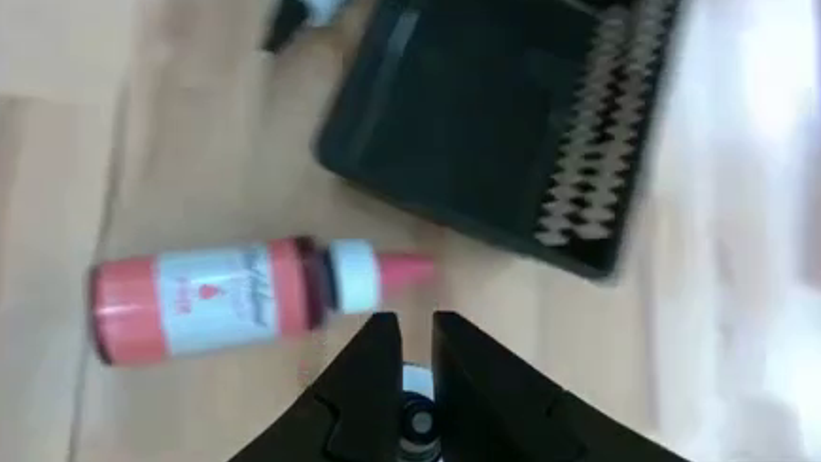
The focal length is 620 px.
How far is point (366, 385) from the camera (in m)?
0.077
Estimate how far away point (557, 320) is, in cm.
26.3
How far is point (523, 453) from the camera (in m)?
0.063
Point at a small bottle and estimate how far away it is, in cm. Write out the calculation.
Location: (193, 302)
Endpoints: (93, 319), (431, 264)
Apparent span = √((431 - 93)² + (319 - 264)²) = 342 px
Real span ≈ 11.8 cm
Distance = focal length · real span / apparent span = 620 · 11.8 / 342 = 21.4 cm
